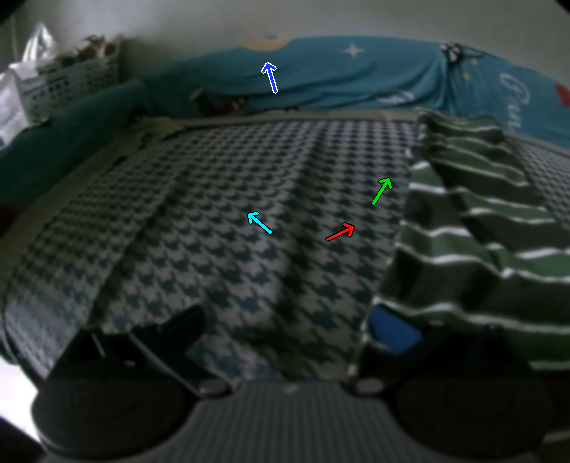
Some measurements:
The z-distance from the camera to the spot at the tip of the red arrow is 0.220 meters.
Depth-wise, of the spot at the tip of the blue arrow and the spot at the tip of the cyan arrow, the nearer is the spot at the tip of the cyan arrow.
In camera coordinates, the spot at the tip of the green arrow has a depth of 0.276 meters.
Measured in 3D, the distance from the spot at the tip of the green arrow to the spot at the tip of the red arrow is 0.098 meters.
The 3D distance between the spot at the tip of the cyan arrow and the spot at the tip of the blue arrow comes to 0.389 meters.
